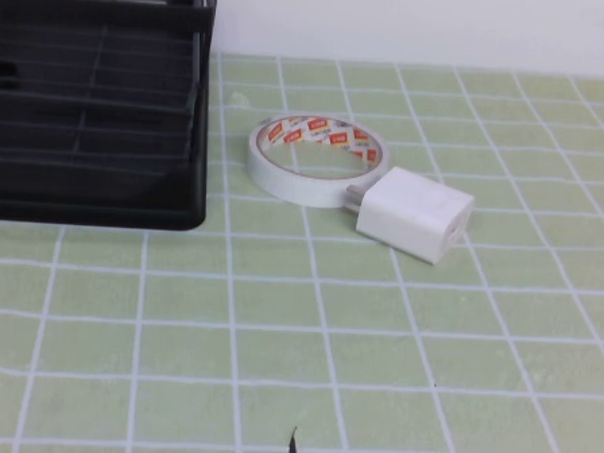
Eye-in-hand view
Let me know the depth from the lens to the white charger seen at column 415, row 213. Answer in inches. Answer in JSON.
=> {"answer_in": 18.6}
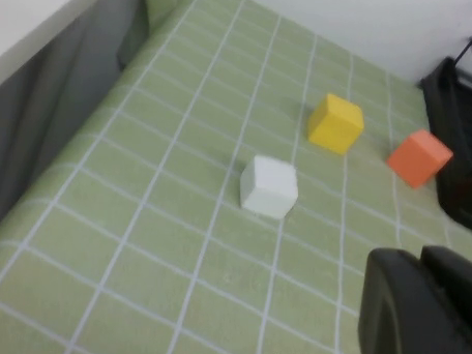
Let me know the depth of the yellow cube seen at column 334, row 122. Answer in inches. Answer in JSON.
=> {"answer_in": 22.5}
